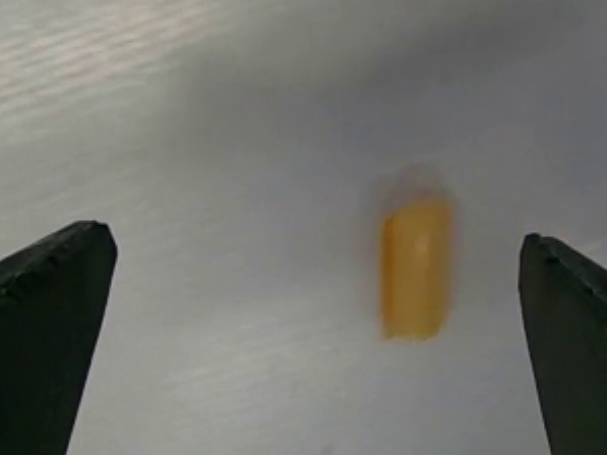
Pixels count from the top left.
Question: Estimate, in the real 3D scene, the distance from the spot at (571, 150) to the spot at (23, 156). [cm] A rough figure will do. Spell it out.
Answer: Seventeen centimetres

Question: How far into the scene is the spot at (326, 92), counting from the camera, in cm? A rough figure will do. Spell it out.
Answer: Twenty-four centimetres

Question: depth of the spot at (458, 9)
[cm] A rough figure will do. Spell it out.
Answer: Twenty-three centimetres

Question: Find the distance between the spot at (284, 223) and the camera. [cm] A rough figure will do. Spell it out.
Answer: Twenty-five centimetres

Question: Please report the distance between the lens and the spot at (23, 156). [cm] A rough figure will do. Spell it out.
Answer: Twenty-four centimetres

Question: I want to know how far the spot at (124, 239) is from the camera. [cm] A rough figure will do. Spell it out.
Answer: Twenty-five centimetres

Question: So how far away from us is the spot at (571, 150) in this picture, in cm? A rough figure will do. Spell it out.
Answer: Twenty-five centimetres

